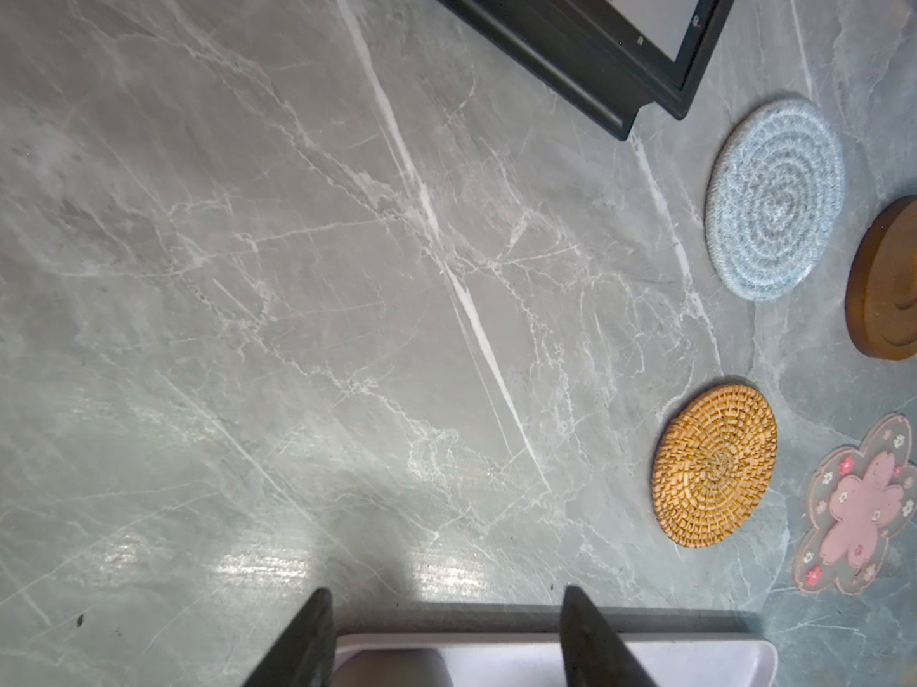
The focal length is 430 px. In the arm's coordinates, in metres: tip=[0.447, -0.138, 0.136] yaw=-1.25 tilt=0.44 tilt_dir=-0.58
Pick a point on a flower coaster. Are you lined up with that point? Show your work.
Flower coaster: pixel (863, 502)
Spot straight below the gripper: (365, 433)
Error right in the image ~ 0.405 m
Error up in the image ~ -0.106 m
Image right, in the arm's axes = (cos(yaw), sin(yaw)) = (cos(-1.25), sin(-1.25)) = (0.315, -0.949)
Image up, in the arm's axes = (-sin(yaw), cos(yaw)) = (0.949, 0.315)
Move = error right * image right + error up * image up = 0.405 * (0.315, -0.949) + (-0.106) * (0.949, 0.315) = (0.027, -0.418) m
New position = tip + move = (0.447, -0.138) + (0.027, -0.418) = (0.474, -0.556) m
Length of the move = sqrt(0.027**2 + (-0.418)**2) = 0.419 m
Lined up (within 0.02 m)? 0.419 >= 0.02, so no
